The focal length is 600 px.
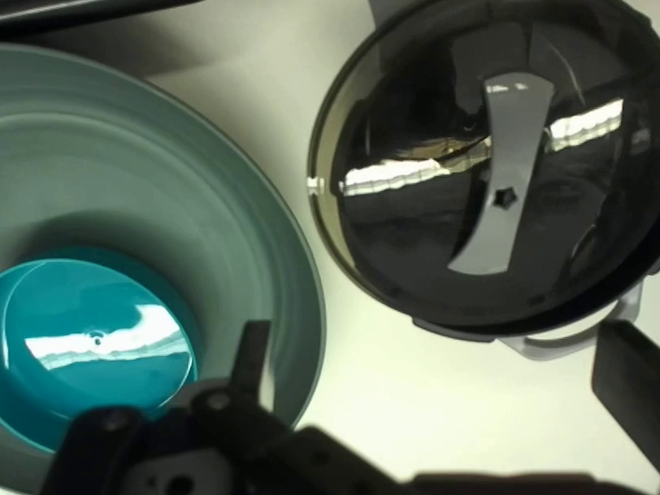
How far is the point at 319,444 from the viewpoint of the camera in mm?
94

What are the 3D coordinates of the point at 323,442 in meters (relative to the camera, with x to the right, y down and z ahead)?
(-0.001, 0.031, 0.095)

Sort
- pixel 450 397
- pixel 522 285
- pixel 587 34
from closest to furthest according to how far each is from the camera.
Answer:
pixel 587 34
pixel 522 285
pixel 450 397

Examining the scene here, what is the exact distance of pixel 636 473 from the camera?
1.180 feet

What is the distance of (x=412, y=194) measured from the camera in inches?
7.21

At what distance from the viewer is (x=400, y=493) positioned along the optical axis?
0.274ft

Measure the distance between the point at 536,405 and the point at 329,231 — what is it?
208 mm

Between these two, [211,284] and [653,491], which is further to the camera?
[653,491]

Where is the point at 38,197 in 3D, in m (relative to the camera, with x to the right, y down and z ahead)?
(-0.139, -0.024, 0.281)

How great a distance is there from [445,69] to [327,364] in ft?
0.646

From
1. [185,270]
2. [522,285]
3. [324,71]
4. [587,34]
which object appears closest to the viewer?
[587,34]

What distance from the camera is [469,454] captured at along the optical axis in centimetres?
35.6

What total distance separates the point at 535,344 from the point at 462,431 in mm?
136

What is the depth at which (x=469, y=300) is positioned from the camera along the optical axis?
0.663 feet

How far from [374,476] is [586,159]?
0.430 feet

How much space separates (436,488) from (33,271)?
0.261 metres

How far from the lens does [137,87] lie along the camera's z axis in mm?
227

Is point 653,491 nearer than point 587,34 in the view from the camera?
No

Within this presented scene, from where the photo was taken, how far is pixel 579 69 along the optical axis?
0.171 metres

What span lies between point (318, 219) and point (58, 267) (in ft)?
0.540

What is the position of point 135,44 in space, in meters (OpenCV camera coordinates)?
(-0.082, -0.085, 0.252)

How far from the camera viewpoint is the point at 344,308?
309 millimetres
